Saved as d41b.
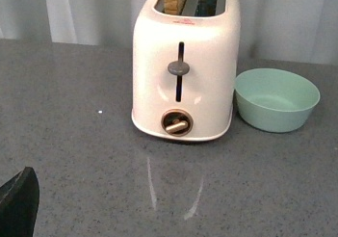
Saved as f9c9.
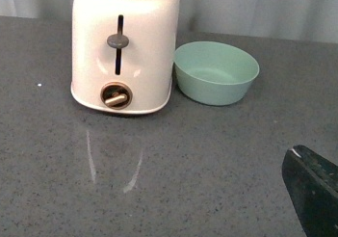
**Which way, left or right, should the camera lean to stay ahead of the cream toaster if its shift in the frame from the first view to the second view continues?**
Left

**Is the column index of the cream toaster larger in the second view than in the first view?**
No

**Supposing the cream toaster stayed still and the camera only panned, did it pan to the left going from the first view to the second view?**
No

